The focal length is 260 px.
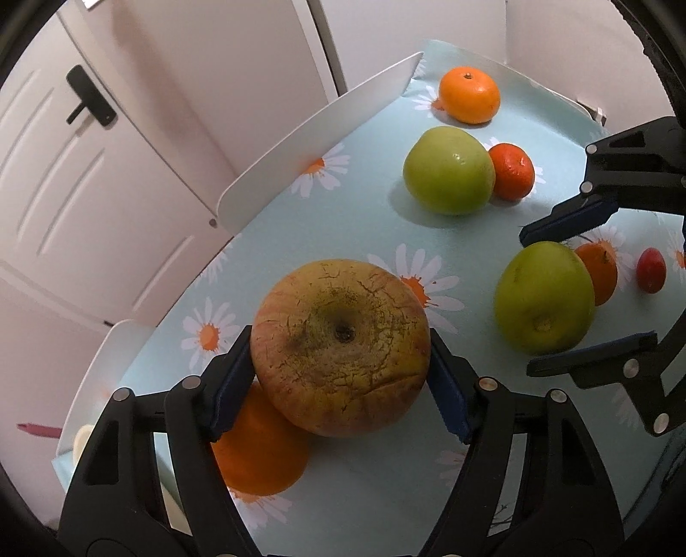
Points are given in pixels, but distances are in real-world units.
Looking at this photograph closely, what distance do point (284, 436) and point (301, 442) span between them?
0.011 m

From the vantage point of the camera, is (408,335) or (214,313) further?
(214,313)

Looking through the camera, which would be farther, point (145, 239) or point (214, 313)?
point (145, 239)

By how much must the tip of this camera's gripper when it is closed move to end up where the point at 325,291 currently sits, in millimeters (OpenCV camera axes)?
(-5, -25, -40)

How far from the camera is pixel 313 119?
18.2 cm

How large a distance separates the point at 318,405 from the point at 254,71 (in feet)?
1.387

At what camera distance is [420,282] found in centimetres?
14.4

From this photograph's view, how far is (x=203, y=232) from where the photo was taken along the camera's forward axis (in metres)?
1.085

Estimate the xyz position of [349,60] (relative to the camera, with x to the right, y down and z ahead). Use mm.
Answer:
(9, -239, 245)

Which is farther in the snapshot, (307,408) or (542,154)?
(542,154)

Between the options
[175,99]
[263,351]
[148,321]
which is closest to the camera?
[263,351]

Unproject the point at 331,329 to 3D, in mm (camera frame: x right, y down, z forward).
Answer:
(-3, 22, 85)

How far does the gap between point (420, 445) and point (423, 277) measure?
92 mm

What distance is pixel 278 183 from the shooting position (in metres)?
0.192

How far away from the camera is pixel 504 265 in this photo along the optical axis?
0.135 metres

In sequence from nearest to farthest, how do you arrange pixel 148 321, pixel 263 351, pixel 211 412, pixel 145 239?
pixel 211 412, pixel 263 351, pixel 145 239, pixel 148 321

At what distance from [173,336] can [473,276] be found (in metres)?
0.209

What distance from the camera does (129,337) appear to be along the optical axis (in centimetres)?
15.1

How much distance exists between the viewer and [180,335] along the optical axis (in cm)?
16.4

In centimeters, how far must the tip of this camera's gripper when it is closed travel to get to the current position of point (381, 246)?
5.9

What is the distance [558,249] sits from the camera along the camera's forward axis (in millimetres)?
85

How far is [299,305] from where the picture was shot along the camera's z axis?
0.088 metres

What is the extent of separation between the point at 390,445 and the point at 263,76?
1.425 ft

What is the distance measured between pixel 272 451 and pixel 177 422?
0.160 feet

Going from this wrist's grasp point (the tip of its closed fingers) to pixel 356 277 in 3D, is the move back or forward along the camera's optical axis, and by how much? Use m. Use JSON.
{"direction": "back", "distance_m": 0.036}

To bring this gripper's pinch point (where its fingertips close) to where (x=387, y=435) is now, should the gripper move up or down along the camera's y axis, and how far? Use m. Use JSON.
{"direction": "down", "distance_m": 0.052}

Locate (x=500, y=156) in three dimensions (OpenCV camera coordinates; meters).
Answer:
(0.100, -0.066, 0.134)
